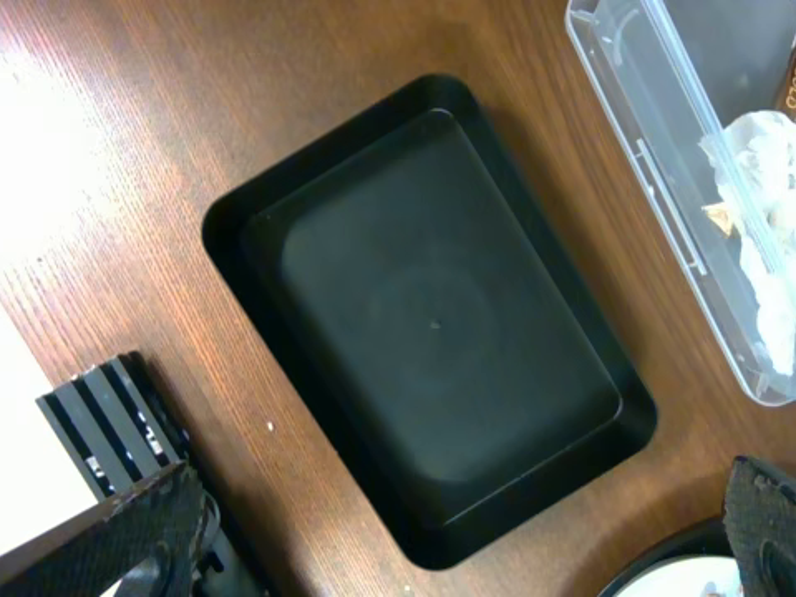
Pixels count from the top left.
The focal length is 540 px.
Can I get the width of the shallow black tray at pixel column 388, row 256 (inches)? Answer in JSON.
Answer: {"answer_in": 7.7}
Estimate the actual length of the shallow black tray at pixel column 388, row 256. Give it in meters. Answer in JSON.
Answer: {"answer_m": 0.281}
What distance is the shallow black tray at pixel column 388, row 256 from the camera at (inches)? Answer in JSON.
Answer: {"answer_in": 14.4}
